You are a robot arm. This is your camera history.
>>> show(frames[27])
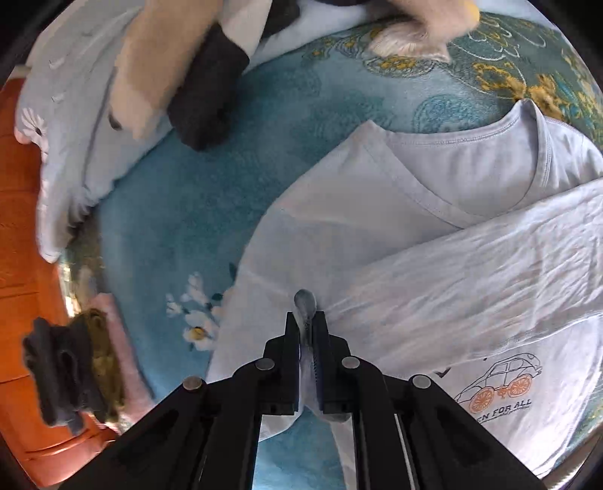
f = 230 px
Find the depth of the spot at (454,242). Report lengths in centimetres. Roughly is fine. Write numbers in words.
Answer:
twelve centimetres
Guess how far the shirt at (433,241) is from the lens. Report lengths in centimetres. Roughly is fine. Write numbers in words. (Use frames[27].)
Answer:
thirteen centimetres
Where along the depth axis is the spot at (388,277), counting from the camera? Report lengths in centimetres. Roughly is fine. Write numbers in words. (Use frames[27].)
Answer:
fourteen centimetres
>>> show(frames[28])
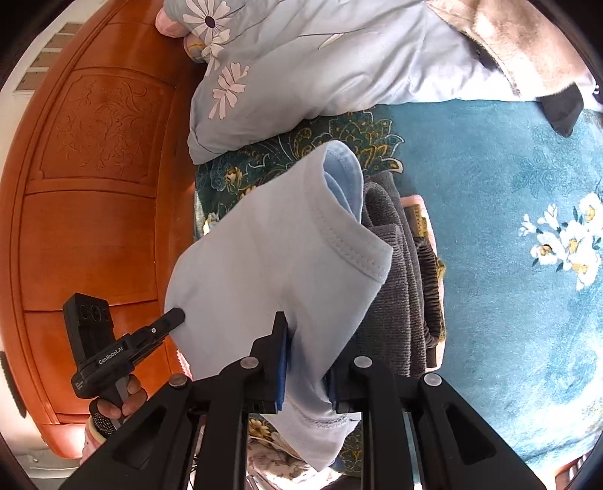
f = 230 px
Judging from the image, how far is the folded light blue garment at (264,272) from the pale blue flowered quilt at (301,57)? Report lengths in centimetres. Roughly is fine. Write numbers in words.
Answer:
thirty-four centimetres
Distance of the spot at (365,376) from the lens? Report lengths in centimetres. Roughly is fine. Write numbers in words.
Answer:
seven centimetres
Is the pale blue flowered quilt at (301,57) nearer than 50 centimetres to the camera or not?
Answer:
yep
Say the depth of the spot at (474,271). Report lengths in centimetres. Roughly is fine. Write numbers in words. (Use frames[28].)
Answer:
twenty-three centimetres
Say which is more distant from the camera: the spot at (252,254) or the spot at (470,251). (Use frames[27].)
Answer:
the spot at (252,254)
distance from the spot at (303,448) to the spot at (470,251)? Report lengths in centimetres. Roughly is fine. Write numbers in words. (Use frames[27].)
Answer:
twenty-five centimetres
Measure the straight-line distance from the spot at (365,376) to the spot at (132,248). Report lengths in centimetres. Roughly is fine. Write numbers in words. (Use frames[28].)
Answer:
fifty-three centimetres
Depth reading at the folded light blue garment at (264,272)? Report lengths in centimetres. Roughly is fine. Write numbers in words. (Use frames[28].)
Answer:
thirteen centimetres
